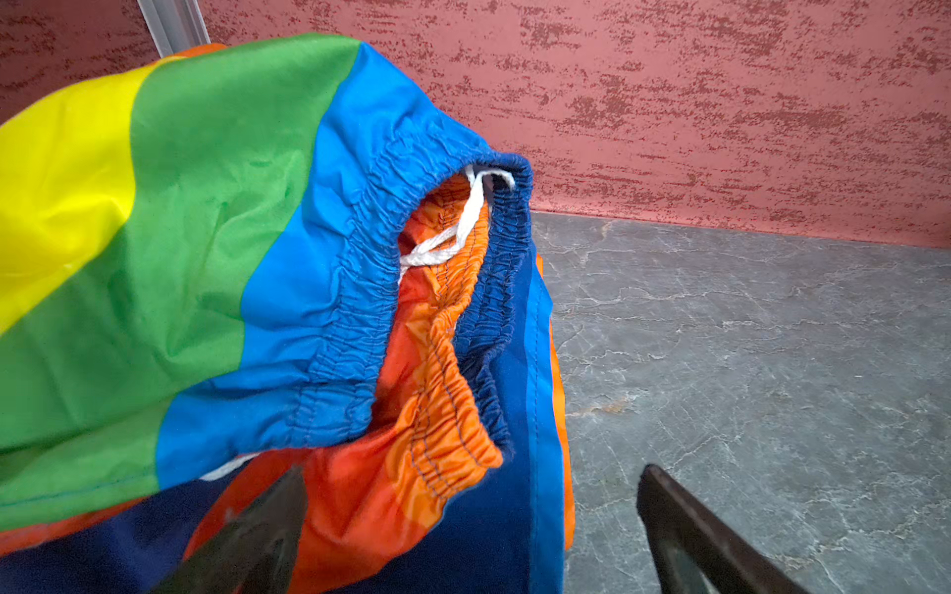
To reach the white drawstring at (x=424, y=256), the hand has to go left.
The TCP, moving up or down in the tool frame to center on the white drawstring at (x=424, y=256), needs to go 3.4 centimetres up.
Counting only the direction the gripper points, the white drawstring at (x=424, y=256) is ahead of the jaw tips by 8.1 centimetres.
